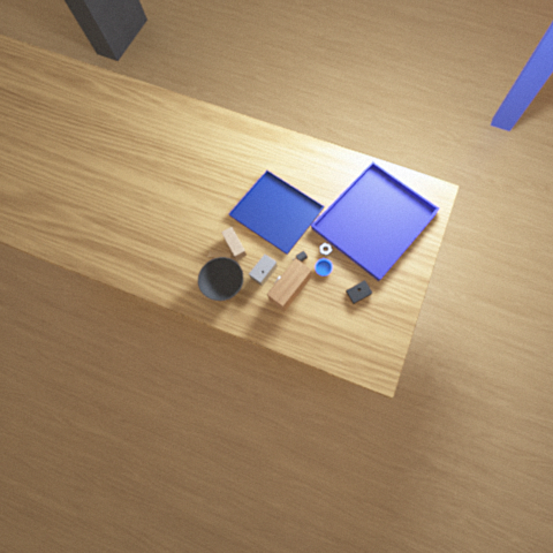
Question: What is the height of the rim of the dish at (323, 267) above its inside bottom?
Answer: 11 mm

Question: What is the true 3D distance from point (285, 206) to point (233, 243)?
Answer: 215 mm

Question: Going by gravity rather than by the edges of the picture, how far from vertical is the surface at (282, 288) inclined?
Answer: 89°

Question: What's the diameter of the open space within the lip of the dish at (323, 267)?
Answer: 44 mm

